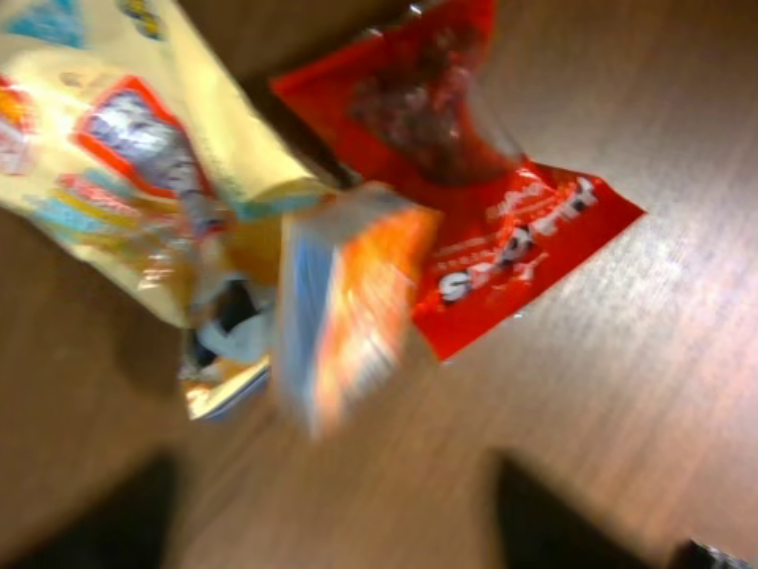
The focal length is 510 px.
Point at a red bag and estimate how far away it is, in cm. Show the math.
Location: (387, 97)
Endpoints: (373, 36), (544, 289)
Size in pixels = √((544 - 373)² + (289 - 36)²) = 305 px
Actual size ≈ 14.0 cm
Depth = focal length × actual size / size in pixels = 510 × 14.0 / 305 = 23.4 cm
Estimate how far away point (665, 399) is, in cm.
33.7
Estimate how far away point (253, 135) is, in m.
0.240
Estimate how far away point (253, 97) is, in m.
0.255
